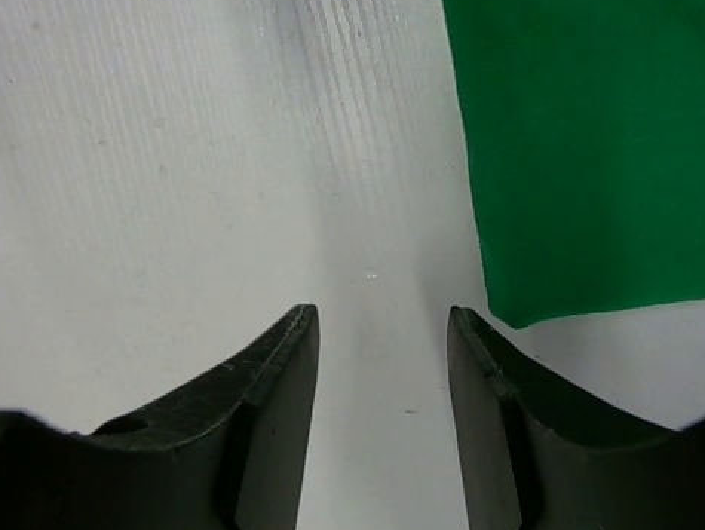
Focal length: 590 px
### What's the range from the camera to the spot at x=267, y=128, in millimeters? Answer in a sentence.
The spot at x=267, y=128 sits 201 millimeters from the camera.

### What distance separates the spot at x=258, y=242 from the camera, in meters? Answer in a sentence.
Seen from the camera, the spot at x=258, y=242 lies at a depth of 0.214 meters.

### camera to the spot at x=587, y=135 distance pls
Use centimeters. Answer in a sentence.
The range from the camera to the spot at x=587, y=135 is 16.9 centimeters.

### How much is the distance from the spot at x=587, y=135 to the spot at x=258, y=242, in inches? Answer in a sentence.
The 3D distance between the spot at x=587, y=135 and the spot at x=258, y=242 comes to 4.6 inches.

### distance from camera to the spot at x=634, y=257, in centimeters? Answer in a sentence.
The depth of the spot at x=634, y=257 is 17.5 centimeters.

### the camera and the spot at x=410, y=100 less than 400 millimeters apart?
Yep.

